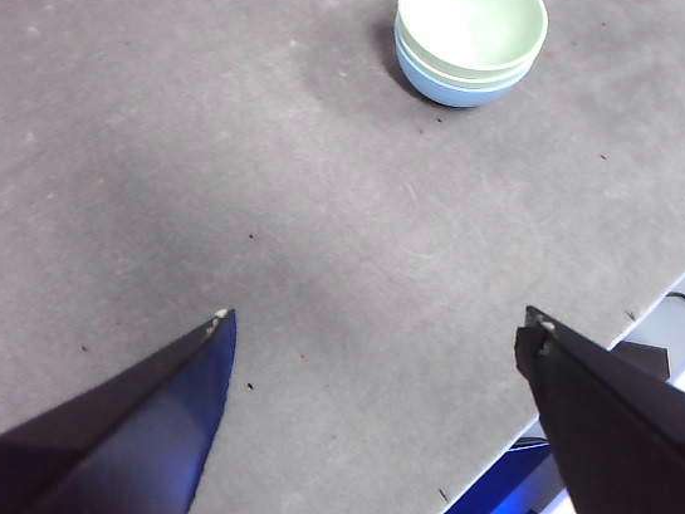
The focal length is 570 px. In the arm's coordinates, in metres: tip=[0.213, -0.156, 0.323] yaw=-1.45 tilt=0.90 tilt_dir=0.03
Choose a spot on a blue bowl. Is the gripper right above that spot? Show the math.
Blue bowl: at (451, 96)
Spot straight below the gripper: (333, 481)
Gap right in the image ≈ 0.101 m
Gap up in the image ≈ 0.331 m
Image right, in the arm's axes = (cos(yaw), sin(yaw)) = (cos(-1.45), sin(-1.45)) = (0.121, -0.993)
Image up, in the arm's axes = (-sin(yaw), cos(yaw)) = (0.993, 0.121)
Move = gap right × image right + gap up × image up = 0.101 × (0.121, -0.993) + 0.331 × (0.993, 0.121) = (0.341, -0.060) m
Target = tip + move = (0.213, -0.156) + (0.341, -0.060) = (0.554, -0.216) m
Length of the move = √(0.341² + (-0.060)²) = 0.346 m
Lined up (within 0.02 m)? 0.346 ≥ 0.02, so no
